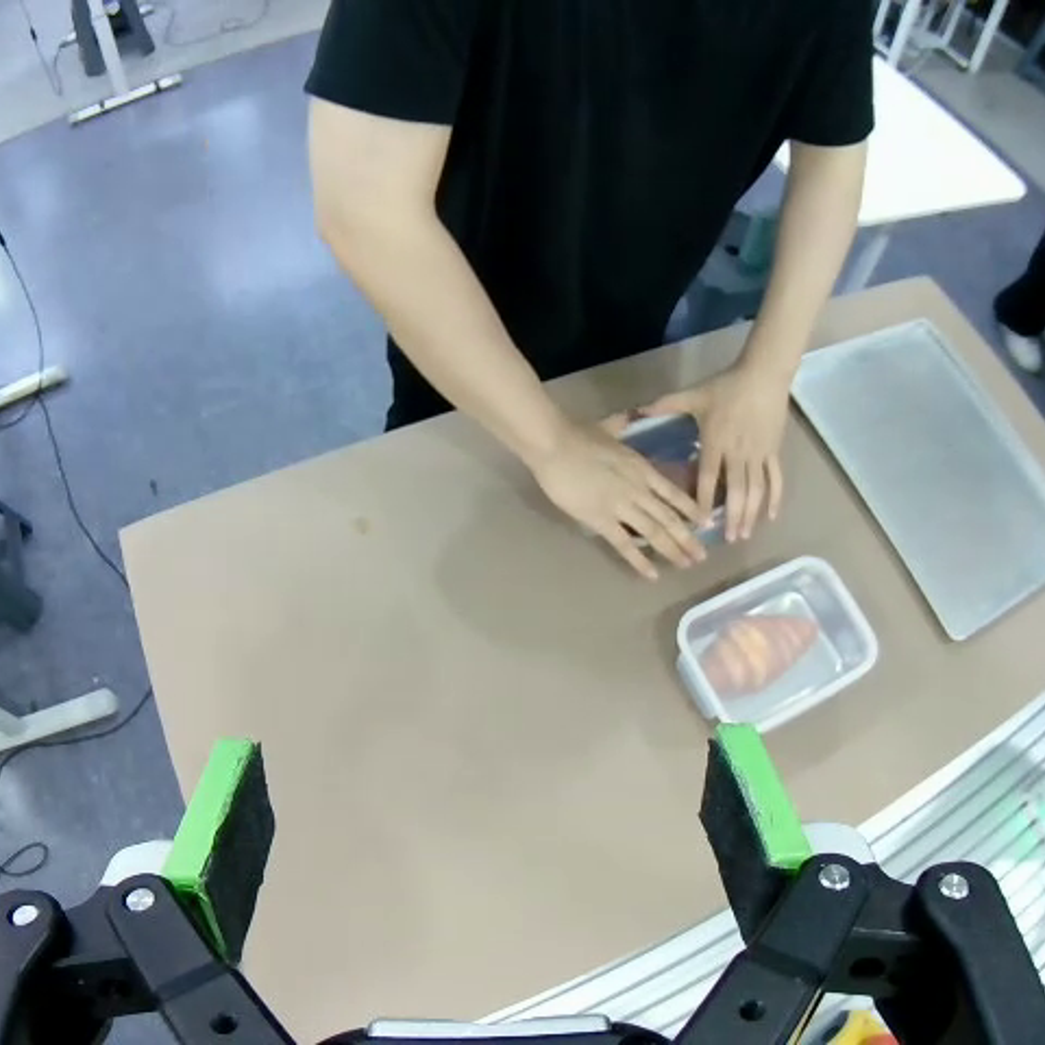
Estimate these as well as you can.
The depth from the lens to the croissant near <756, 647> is 28.5 inches.
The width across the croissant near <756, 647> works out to 2.8 inches.
